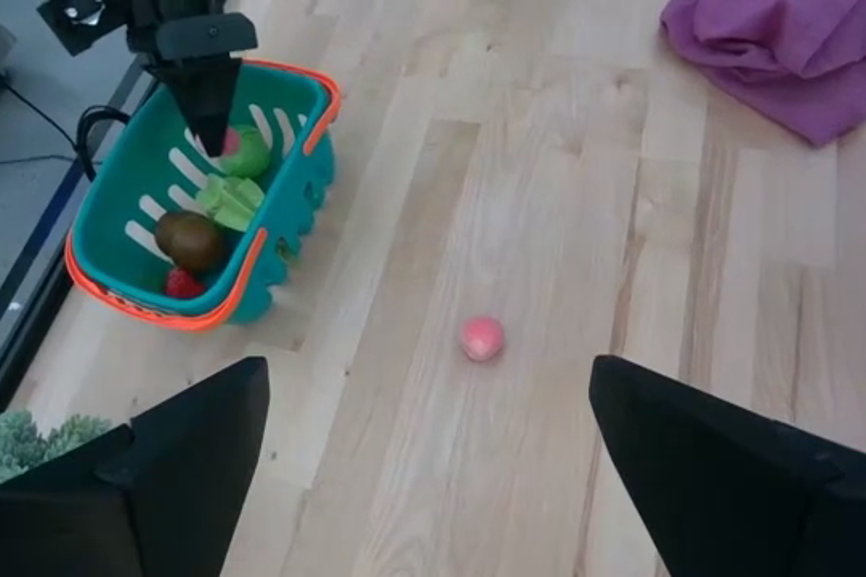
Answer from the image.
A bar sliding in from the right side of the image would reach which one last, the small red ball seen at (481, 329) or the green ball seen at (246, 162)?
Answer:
the green ball
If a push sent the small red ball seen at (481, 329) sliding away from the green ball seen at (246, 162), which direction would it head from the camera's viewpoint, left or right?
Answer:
right
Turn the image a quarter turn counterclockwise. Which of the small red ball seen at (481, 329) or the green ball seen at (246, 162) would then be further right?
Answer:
the small red ball
